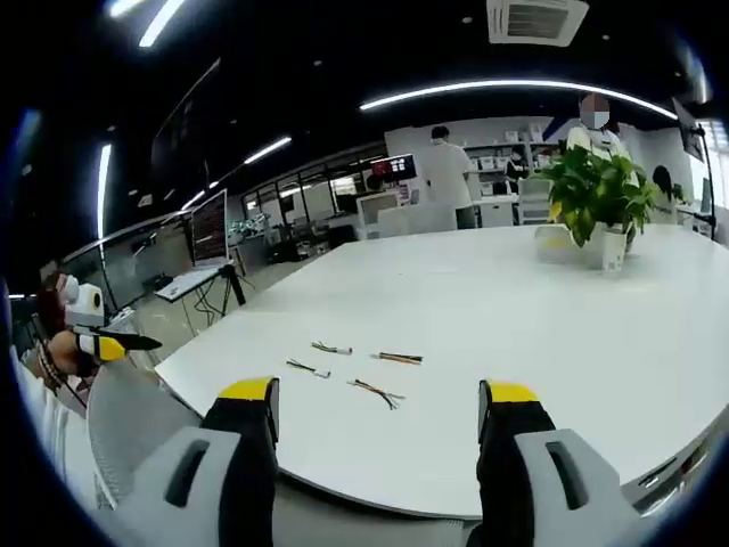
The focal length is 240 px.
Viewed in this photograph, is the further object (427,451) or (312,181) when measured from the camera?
(312,181)

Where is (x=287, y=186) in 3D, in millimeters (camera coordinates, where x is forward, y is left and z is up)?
(5262, 2021, 2190)

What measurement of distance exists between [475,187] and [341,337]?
3.114m

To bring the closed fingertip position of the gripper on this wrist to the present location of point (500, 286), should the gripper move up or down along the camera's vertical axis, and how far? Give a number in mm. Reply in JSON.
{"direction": "up", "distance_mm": 34}

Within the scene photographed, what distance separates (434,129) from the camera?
252.1 cm

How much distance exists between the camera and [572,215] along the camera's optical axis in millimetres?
427

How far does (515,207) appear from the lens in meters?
2.792

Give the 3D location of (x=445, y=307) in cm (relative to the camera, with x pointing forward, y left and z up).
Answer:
(47.1, -15.0, -6.0)

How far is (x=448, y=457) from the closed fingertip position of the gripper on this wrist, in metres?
0.147

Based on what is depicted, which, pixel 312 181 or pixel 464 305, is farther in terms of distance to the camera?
pixel 312 181

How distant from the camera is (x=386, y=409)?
0.261 meters

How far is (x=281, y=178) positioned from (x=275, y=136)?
1.426m

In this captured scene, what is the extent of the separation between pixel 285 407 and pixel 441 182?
9.197 ft

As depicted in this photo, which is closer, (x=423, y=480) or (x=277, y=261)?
(x=423, y=480)

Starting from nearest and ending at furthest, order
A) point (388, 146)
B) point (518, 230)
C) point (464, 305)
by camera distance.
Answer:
point (464, 305) < point (518, 230) < point (388, 146)

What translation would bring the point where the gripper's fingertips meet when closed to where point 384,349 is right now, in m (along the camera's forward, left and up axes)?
(0.255, -0.009, -0.062)

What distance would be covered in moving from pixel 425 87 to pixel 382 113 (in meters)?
1.505

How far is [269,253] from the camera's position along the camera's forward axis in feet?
15.882

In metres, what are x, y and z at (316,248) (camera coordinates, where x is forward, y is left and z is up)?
(4.842, 1.142, 0.584)

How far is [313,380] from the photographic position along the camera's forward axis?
1.113 ft

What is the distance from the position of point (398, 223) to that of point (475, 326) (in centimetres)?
105.0

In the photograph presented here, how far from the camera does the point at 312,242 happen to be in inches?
192.13

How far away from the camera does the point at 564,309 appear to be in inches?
13.44

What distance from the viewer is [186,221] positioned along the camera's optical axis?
4.123 metres

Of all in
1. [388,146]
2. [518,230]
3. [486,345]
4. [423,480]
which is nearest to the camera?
[423,480]

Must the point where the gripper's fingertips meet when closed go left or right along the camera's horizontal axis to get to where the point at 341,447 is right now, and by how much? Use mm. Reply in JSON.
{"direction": "left", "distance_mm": 45}

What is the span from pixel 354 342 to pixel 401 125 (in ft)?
18.117
